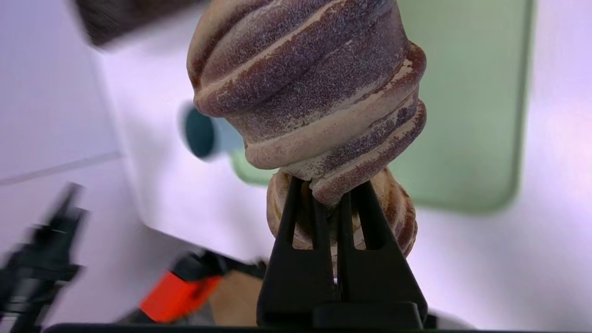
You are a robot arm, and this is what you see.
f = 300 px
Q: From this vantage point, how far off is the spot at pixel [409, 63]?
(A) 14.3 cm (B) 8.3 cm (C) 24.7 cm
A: (B)
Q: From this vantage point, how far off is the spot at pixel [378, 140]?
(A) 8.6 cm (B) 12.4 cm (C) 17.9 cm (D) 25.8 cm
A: (A)
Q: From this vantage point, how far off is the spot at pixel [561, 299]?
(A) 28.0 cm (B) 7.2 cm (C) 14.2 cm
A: (A)
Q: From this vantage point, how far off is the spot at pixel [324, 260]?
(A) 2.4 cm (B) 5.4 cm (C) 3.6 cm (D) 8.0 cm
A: (D)
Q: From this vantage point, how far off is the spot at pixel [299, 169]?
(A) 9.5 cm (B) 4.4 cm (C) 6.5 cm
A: (A)
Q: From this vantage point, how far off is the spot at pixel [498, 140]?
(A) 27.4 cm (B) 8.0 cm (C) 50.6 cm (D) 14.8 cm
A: (A)
